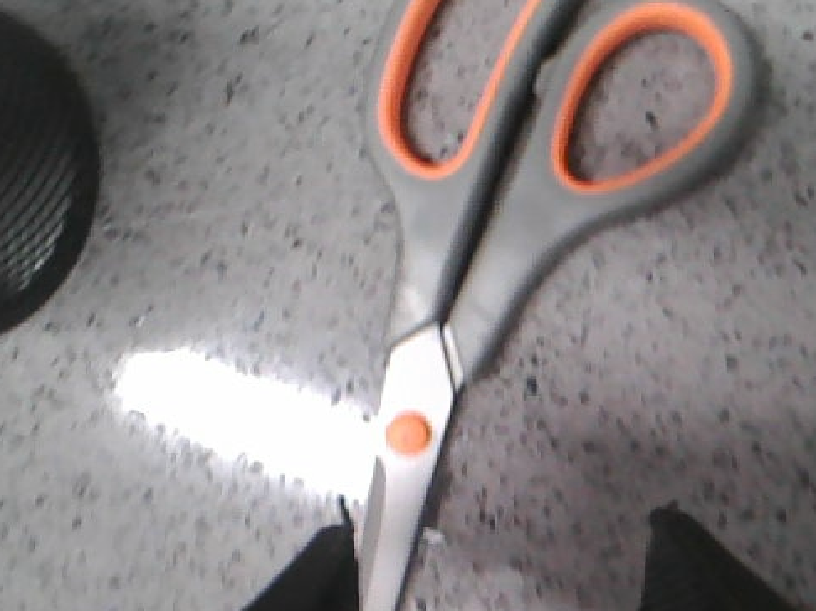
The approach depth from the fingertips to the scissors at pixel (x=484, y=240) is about 75 mm.
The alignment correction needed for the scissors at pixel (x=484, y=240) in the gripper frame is 4 mm left and 32 mm up.
